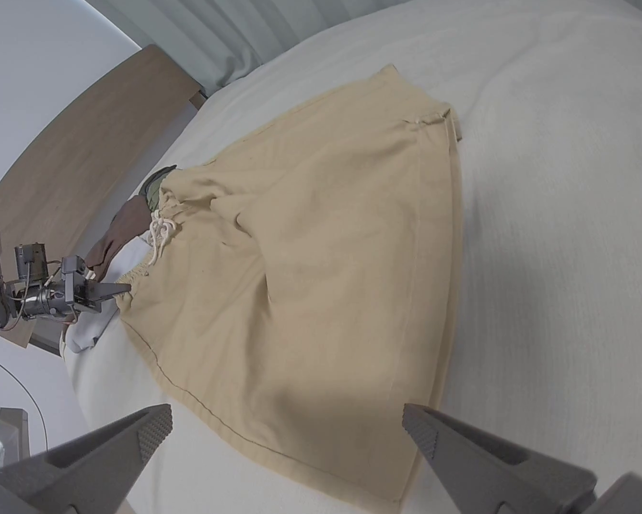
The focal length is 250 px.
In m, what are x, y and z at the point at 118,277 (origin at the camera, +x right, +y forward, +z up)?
(-0.387, 0.382, -0.032)

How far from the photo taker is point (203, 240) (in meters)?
0.287

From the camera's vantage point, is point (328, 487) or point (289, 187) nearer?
point (328, 487)

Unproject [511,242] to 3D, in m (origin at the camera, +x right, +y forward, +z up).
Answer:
(0.113, 0.129, 0.011)

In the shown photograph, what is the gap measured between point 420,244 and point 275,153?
9.45 inches

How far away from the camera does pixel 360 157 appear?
0.169 metres

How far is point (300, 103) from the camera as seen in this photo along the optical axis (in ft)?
1.343

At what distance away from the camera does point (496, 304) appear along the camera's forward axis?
0.390 ft

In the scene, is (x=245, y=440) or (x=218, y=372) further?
(x=218, y=372)

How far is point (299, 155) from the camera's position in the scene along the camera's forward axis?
279mm

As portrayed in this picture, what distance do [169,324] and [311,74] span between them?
568 millimetres

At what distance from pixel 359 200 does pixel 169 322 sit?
23.7cm

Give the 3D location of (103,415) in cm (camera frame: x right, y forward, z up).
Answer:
(-30.3, 22.4, -21.9)

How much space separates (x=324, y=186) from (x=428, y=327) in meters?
0.113

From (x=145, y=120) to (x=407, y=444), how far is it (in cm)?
139.7

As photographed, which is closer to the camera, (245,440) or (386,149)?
(245,440)

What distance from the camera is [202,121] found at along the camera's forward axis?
2.827 feet

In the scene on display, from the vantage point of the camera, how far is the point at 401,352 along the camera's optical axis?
130 mm

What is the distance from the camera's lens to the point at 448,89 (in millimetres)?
232

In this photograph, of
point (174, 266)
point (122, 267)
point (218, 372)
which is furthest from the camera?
point (122, 267)

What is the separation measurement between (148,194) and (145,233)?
0.132 m

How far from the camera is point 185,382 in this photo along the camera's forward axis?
0.173 m

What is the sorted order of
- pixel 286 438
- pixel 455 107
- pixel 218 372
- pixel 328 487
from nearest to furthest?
pixel 328 487
pixel 286 438
pixel 218 372
pixel 455 107
